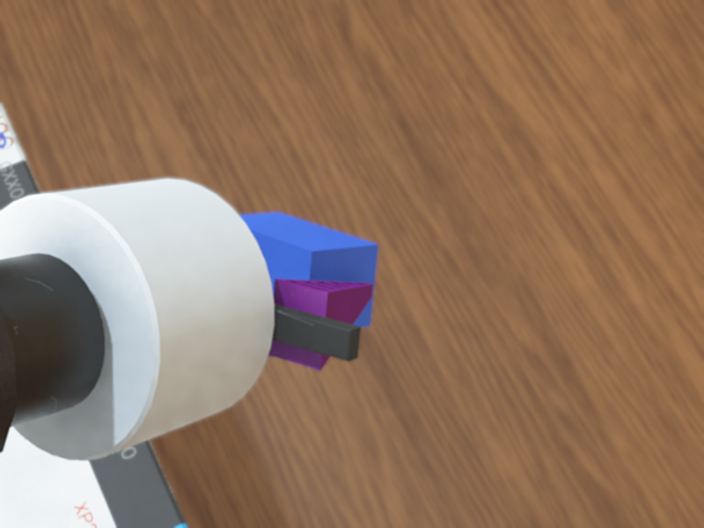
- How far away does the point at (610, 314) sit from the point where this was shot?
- Approximately 1.31 meters.
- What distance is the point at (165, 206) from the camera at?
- Depth: 0.35 meters.
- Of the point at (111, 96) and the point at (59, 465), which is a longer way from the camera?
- Farther: the point at (111, 96)
